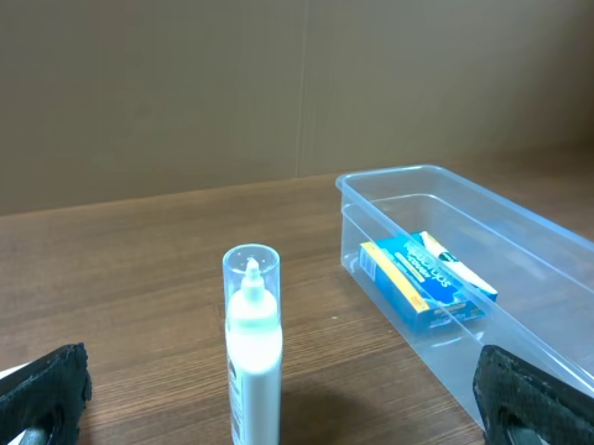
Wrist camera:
forward reach from fingertips to the container seen at x=584, y=313 (metres) ... 0.181
lateral correction for the container seen at x=584, y=313 (metres) ... right by 0.238
